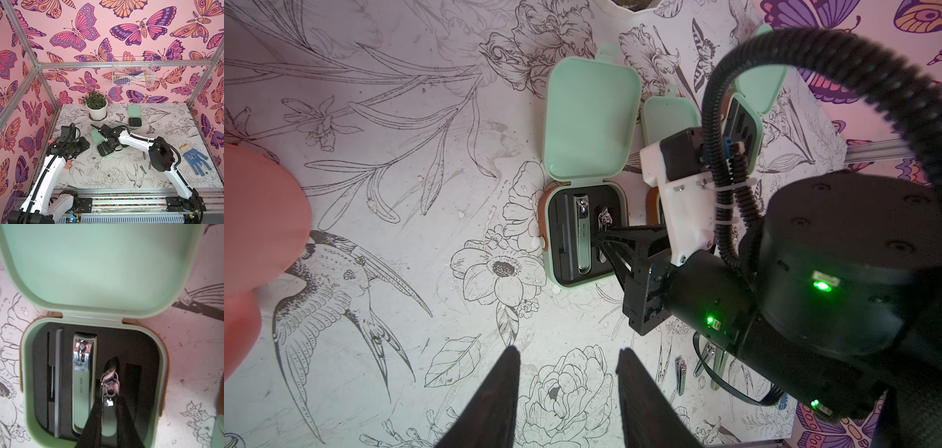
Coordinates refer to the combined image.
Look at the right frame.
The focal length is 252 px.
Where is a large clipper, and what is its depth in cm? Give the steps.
Location: (583, 236)
Opposite edges: (582, 196), (584, 272)
Apparent span = √((584 - 582)² + (272 - 196)²) = 76 px
True span ≈ 8.2 cm
Distance from the camera = focal length · true span / apparent span = 252 · 8.2 / 76 = 27.2 cm
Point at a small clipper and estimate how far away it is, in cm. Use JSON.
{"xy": [604, 221], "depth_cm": 30.0}
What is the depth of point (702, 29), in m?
0.38
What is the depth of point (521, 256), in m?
0.27
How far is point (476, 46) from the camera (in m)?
0.24
